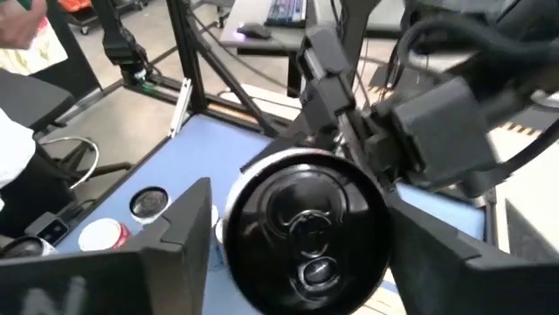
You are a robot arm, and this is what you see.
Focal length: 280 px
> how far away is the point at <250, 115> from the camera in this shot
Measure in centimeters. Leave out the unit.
75
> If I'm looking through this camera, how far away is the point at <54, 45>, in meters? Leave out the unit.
1.71
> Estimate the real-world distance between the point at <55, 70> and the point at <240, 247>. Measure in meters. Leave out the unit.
2.26
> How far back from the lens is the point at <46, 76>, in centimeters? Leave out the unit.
171
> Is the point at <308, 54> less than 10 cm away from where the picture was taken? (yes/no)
no
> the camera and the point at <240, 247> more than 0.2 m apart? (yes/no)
no
